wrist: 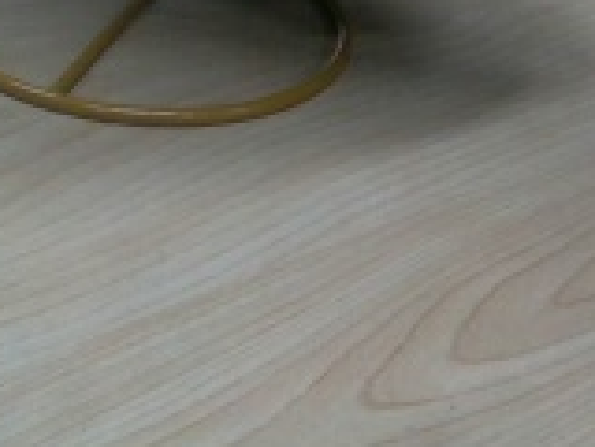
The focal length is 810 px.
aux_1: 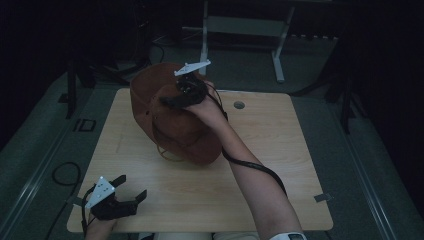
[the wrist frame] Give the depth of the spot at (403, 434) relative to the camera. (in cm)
17.8 cm
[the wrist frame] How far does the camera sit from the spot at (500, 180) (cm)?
26.2 cm
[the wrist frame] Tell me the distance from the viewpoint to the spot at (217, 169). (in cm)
23.7 cm
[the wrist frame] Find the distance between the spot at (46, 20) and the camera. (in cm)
28.0 cm
